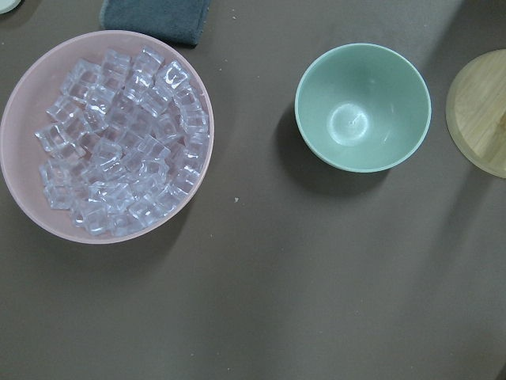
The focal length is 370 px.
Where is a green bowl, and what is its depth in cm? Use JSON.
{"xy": [363, 108], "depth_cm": 40.9}
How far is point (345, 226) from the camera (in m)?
0.402
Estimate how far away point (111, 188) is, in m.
0.357
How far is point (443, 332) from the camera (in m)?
0.381
